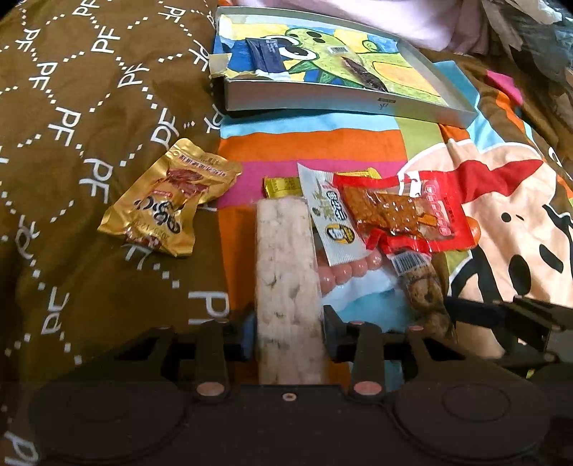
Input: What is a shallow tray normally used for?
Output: It is used for holding or carrying small items together.
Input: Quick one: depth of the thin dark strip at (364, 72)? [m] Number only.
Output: 0.291
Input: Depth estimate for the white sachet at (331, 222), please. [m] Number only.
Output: 0.189
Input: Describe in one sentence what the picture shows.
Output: A black gripper is at a pale, wrapped bar on a colourful patterned cloth, with several shiny snack packets around it and a shallow grey tray behind.
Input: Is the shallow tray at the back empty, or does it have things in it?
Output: It has things in it
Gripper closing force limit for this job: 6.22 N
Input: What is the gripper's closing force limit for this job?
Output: 6.22 N
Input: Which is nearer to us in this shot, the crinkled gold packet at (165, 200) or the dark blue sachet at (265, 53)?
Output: crinkled gold packet
